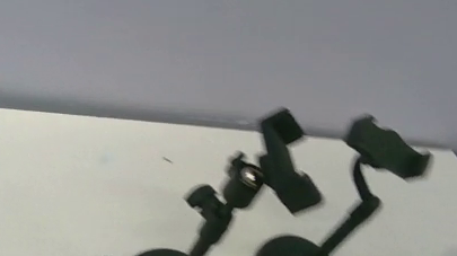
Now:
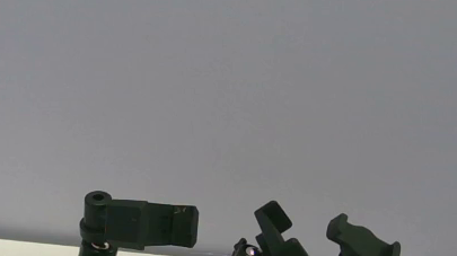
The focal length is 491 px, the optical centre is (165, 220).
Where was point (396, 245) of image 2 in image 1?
[426, 157]
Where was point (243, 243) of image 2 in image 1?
[241, 159]
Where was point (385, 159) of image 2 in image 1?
[431, 15]
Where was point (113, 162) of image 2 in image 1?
[90, 14]
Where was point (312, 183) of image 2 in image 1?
[335, 42]
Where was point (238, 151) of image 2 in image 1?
[249, 1]
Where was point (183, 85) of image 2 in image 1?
out of view
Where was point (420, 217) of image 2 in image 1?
[454, 84]
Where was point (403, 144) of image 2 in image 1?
out of view
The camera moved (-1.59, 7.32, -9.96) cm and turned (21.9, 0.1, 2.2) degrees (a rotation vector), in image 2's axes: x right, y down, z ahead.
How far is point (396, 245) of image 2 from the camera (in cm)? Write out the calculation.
Match in image 1: (426, 157)
Lens distortion: small
Corrected for the turn = (426, 157) rotated by (-21.9, -0.1, -2.2) degrees = (431, 337)
Disparity in y = 337 - 245 = 92 px
Pixels from centre = 337 - 220 = 117 px
Depth = (focal length * move down - pixels from centre * move ahead) / disparity = (491 * 7.32 - 117 * (-9.96)) / 92 = (3594.12 - (-1165.32)) / 92 = 4759.44 / 92 = 51.7 cm
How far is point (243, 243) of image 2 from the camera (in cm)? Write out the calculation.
Match in image 1: (241, 159)
Lens distortion: small
Corrected for the turn = (241, 159) rotated by (-21.9, -0.1, -2.2) degrees = (243, 347)
Disparity in y = 347 - 243 = 104 px
Pixels from centre = 347 - 220 = 127 px
Depth = (focal length * move down - pixels from centre * move ahead) / disparity = (491 * 7.32 - 127 * (-9.96)) / 104 = (3594.12 - (-1264.92)) / 104 = 4859.04 / 104 = 46.7 cm
